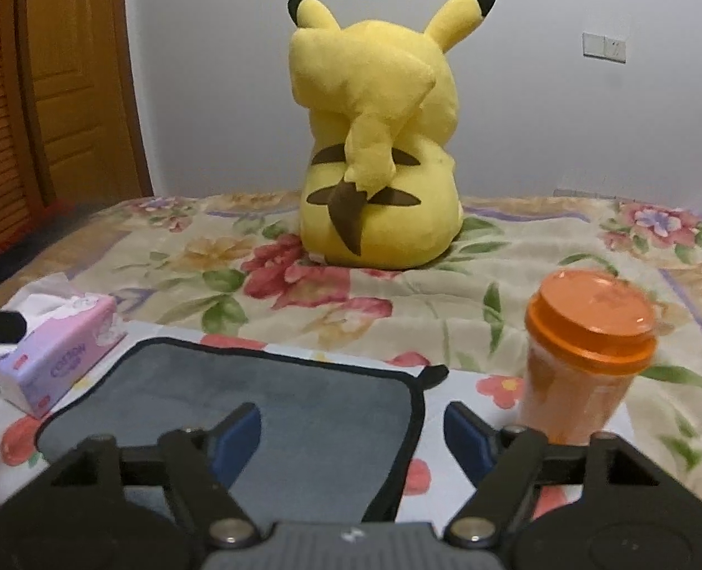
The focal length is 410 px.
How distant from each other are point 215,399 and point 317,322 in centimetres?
17.5

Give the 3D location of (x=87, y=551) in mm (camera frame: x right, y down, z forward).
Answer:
(-39, 38, 41)

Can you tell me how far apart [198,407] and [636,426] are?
38.0cm

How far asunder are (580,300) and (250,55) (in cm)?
164.5

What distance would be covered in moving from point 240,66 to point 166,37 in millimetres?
433

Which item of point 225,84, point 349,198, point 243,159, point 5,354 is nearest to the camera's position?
point 5,354

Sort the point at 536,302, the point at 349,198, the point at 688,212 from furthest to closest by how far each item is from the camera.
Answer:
the point at 688,212 > the point at 349,198 > the point at 536,302

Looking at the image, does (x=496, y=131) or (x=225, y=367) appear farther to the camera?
(x=496, y=131)

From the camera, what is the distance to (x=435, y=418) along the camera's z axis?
0.31 metres

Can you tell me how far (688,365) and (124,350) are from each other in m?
0.64

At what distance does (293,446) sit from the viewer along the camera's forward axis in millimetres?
276

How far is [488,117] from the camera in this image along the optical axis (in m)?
1.35

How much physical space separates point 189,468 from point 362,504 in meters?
0.18

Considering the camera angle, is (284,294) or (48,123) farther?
(48,123)

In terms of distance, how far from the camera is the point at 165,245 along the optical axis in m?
0.73

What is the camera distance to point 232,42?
4.681ft

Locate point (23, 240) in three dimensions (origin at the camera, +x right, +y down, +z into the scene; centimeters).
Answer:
(-71.8, -11.2, 68.8)

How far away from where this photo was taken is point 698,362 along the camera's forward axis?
0.34 m

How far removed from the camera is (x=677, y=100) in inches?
41.46

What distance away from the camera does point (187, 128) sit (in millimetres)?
1673

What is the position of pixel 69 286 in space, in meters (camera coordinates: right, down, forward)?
(-0.323, -0.003, 0.393)

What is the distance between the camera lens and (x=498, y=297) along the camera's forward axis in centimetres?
49.0

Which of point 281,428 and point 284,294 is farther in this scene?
point 284,294
